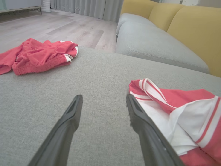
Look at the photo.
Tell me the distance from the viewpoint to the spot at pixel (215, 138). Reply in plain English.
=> I'd say 169 mm.
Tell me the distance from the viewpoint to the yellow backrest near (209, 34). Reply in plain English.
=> I'd say 844 mm.
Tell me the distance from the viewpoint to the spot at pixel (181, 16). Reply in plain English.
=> I'd say 1297 mm.
